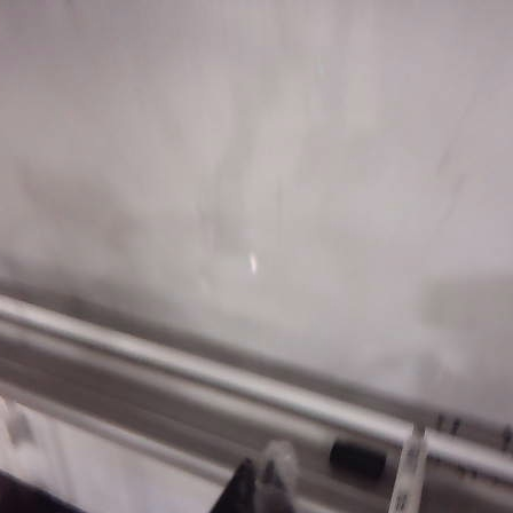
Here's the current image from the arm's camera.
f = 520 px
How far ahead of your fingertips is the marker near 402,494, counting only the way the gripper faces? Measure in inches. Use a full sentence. Ignoring sideways offset, the marker near 402,494 is ahead of the fingertips along the approach axis by 5.2in.
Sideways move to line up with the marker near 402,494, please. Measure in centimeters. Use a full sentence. Centering the tool tip on the marker near 402,494 calls for a sideways translation of 6.6cm right.
